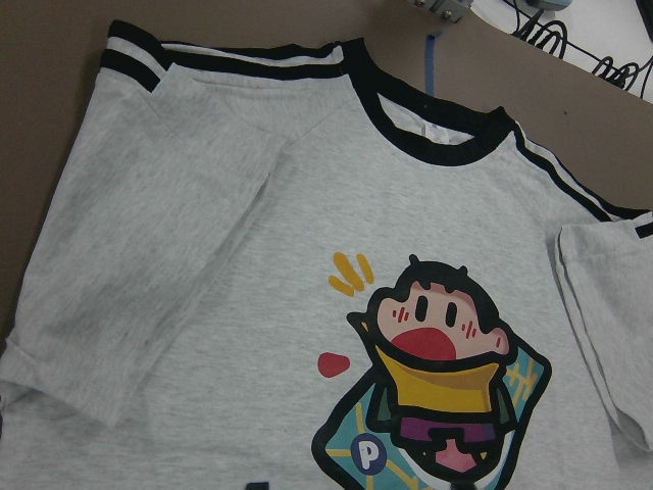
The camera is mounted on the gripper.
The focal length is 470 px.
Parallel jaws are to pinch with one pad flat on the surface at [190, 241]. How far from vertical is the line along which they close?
21°
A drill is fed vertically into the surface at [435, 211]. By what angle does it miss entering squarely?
3°
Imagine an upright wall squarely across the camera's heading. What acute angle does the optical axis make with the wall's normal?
59°
